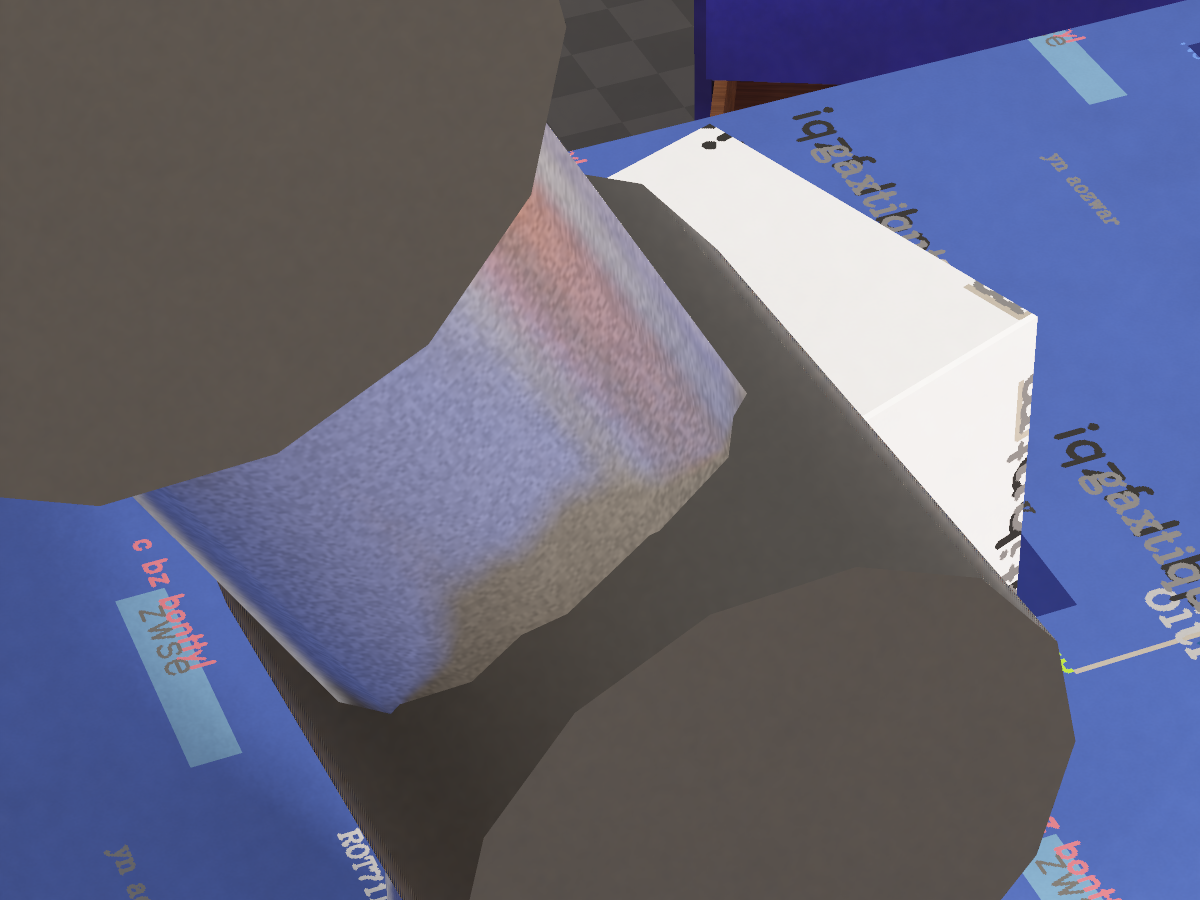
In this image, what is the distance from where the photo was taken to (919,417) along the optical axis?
0.66m

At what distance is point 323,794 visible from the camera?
2.577 feet

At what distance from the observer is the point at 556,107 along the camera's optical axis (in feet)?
8.63

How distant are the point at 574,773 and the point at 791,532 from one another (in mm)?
46

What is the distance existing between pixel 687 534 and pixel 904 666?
0.128 ft

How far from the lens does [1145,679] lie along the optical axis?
810 millimetres

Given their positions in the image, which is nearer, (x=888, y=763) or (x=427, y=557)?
(x=427, y=557)

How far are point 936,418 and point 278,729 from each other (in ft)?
0.69

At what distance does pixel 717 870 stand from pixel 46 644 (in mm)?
345

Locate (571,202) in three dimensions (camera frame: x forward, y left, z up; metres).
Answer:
(0.479, 0.004, 0.034)

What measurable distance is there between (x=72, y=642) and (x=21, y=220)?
442 mm

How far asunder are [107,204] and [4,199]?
13mm

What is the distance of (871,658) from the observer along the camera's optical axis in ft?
1.65

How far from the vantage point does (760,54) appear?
2092 millimetres

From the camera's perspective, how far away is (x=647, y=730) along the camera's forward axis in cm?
49.1

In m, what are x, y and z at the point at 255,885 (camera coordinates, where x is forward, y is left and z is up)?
(0.764, 0.076, -0.096)

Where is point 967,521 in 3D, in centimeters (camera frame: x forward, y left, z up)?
(68.6, -7.3, -1.4)

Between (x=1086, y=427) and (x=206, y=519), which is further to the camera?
(x=1086, y=427)

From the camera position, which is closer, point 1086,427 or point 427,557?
point 427,557

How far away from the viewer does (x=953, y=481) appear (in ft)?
2.22

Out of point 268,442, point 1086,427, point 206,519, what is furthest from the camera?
point 1086,427

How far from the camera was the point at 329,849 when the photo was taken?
0.77 meters

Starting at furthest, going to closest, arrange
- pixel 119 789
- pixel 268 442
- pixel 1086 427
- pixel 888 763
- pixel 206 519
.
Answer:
pixel 1086 427
pixel 119 789
pixel 888 763
pixel 206 519
pixel 268 442
